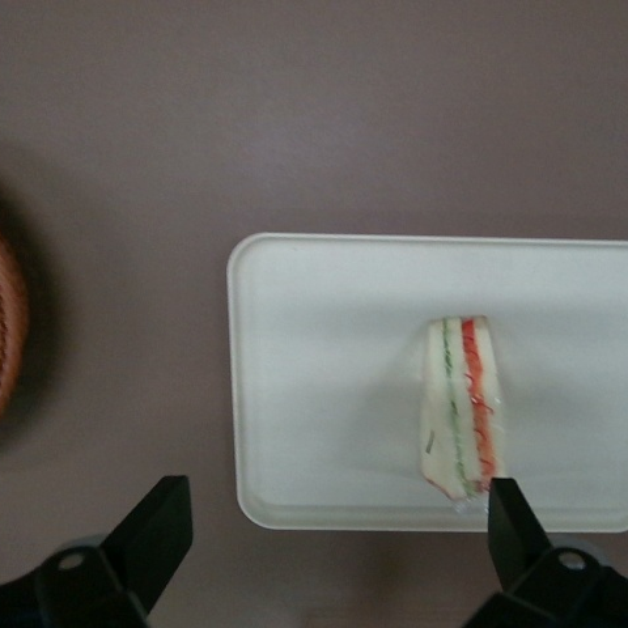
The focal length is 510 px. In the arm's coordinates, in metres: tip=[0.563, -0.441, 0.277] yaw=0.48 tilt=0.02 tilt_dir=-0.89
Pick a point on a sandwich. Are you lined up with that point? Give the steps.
Sandwich: pixel (459, 404)
Where the gripper would land: (364, 325)
Offset right in the image ≈ 0.071 m
Offset up in the image ≈ -0.049 m
Image right, in the arm's axes = (cos(yaw), sin(yaw)) = (cos(0.48), sin(0.48)) = (0.887, 0.462)
Image up, in the arm's axes = (-sin(yaw), cos(yaw)) = (-0.462, 0.887)
Move = offset right · image right + offset up · image up = 0.071 · (0.887, 0.462) + (-0.049) · (-0.462, 0.887) = (0.086, -0.011) m
Target = tip + move = (0.563, -0.441) + (0.086, -0.011) = (0.649, -0.452) m
Distance to move = √(0.086² + (-0.011)²) = 0.087 m
Lined up (within 0.02 m)? 0.087 ≥ 0.02, so no
